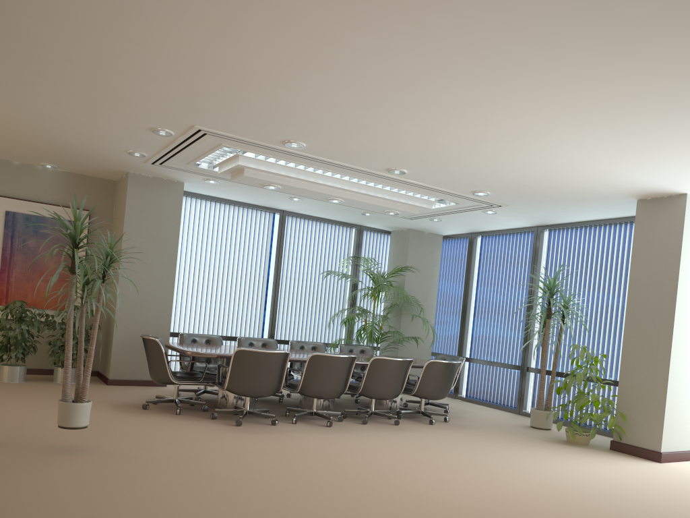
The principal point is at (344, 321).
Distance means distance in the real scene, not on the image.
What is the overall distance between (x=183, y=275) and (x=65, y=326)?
2.11 m

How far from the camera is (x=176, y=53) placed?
425 centimetres

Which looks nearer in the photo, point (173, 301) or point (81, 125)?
point (81, 125)

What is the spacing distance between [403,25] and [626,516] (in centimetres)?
378

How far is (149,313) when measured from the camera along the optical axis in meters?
8.67

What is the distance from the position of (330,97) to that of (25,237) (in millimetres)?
5884

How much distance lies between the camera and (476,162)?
6.25 meters

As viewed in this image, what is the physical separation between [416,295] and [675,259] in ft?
16.6

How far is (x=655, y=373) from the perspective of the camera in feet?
22.4

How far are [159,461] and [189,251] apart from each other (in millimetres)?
5537

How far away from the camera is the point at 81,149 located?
291 inches

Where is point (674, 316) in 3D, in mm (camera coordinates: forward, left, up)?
(6677, -3706, 63)

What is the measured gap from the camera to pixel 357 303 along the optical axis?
11.4 meters

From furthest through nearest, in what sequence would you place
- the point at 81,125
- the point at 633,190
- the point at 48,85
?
the point at 633,190, the point at 81,125, the point at 48,85

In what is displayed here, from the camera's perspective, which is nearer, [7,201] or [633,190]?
[633,190]

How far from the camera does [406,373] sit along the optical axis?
748 centimetres

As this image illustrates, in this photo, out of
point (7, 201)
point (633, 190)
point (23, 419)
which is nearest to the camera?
point (23, 419)

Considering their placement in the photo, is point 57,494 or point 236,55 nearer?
point 57,494

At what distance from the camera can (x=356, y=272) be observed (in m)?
11.2

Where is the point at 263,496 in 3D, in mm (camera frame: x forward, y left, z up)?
(4091, 564, -1200)

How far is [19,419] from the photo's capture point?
5.74 metres

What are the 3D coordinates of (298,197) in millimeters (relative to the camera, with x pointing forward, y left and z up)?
(9081, 716, 1898)

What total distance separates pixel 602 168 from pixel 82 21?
486cm
